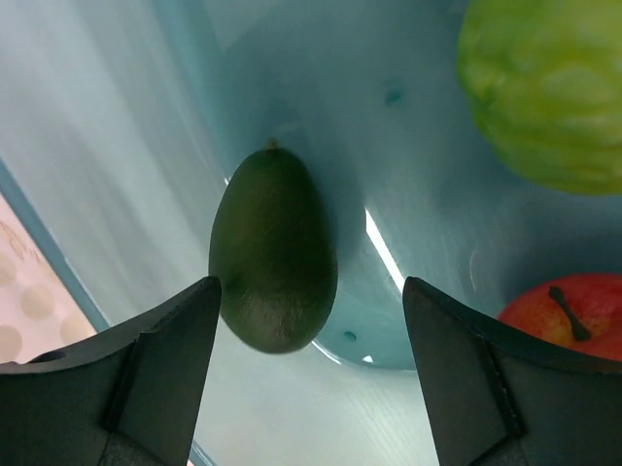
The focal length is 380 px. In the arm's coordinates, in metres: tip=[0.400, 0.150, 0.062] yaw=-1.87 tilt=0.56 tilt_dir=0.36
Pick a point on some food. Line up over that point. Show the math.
Food: pixel (275, 262)
Going straight down, the gripper lands at: (316, 278)
Offset right in the image ≈ -0.013 m
Offset up in the image ≈ 0.009 m
Image right, in the arm's axes = (cos(yaw), sin(yaw)) = (cos(-1.87), sin(-1.87)) = (-0.295, -0.956)
Image up, in the arm's axes = (-sin(yaw), cos(yaw)) = (0.956, -0.295)
Move = offset right × image right + offset up × image up = -0.013 × (-0.295, -0.956) + 0.009 × (0.956, -0.295) = (0.012, 0.010) m
Goal = tip + move = (0.400, 0.150) + (0.012, 0.010) = (0.412, 0.160) m
Length of the move = √(0.012² + 0.010²) = 0.016 m
Already lined up (within 0.02 m)? 0.016 < 0.02, so yes
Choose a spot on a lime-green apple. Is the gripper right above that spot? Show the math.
Lime-green apple: pixel (549, 88)
Going straight down, the gripper lands at: (316, 278)
Offset right in the image ≈ 0.064 m
Offset up in the image ≈ 0.075 m
Image right, in the arm's axes = (cos(yaw), sin(yaw)) = (cos(-1.87), sin(-1.87)) = (-0.295, -0.956)
Image up, in the arm's axes = (-sin(yaw), cos(yaw)) = (0.956, -0.295)
Move = offset right × image right + offset up × image up = 0.064 × (-0.295, -0.956) + 0.075 × (0.956, -0.295) = (0.053, -0.083) m
Goal = tip + move = (0.400, 0.150) + (0.053, -0.083) = (0.453, 0.067) m
Length of the move = √(0.053² + (-0.083)²) = 0.098 m
Lined up (within 0.02 m)? 0.098 ≥ 0.02, so no
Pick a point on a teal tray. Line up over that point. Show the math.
Teal tray: pixel (418, 147)
Going straight down, the gripper lands at: (316, 278)
Offset right in the image ≈ 0.031 m
Offset up in the image ≈ 0.046 m
Image right, in the arm's axes = (cos(yaw), sin(yaw)) = (cos(-1.87), sin(-1.87)) = (-0.295, -0.956)
Image up, in the arm's axes = (-sin(yaw), cos(yaw)) = (0.956, -0.295)
Move = offset right × image right + offset up × image up = 0.031 × (-0.295, -0.956) + 0.046 × (0.956, -0.295) = (0.035, -0.043) m
Goal = tip + move = (0.400, 0.150) + (0.035, -0.043) = (0.435, 0.107) m
Length of the move = √(0.035² + (-0.043)²) = 0.055 m
Already lined up (within 0.02 m)? 0.055 ≥ 0.02, so no
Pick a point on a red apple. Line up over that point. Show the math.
Red apple: pixel (569, 320)
Going straight down, the gripper lands at: (316, 278)
Offset right in the image ≈ 0.092 m
Offset up in the image ≈ -0.002 m
Image right, in the arm's axes = (cos(yaw), sin(yaw)) = (cos(-1.87), sin(-1.87)) = (-0.295, -0.956)
Image up, in the arm's axes = (-sin(yaw), cos(yaw)) = (0.956, -0.295)
Move = offset right × image right + offset up × image up = 0.092 × (-0.295, -0.956) + (-0.002) × (0.956, -0.295) = (-0.029, -0.087) m
Goal = tip + move = (0.400, 0.150) + (-0.029, -0.087) = (0.371, 0.063) m
Length of the move = √((-0.029)² + (-0.087)²) = 0.092 m
Already lined up (within 0.02 m)? 0.092 ≥ 0.02, so no
